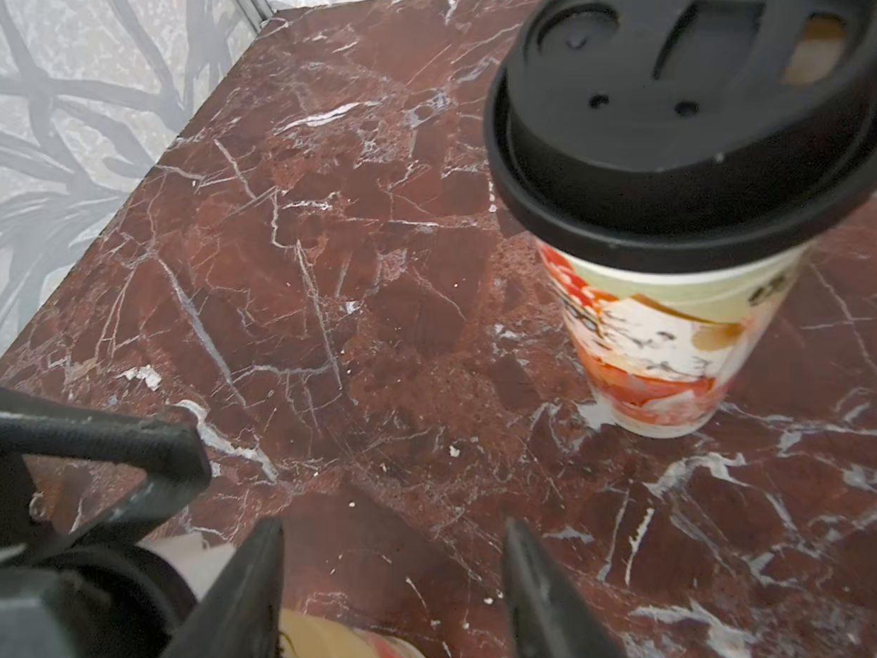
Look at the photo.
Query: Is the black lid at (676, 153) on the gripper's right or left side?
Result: Right
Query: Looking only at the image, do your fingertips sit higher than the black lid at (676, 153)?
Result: No
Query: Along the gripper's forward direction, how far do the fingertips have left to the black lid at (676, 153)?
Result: 28 mm
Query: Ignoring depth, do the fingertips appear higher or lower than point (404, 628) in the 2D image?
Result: Higher
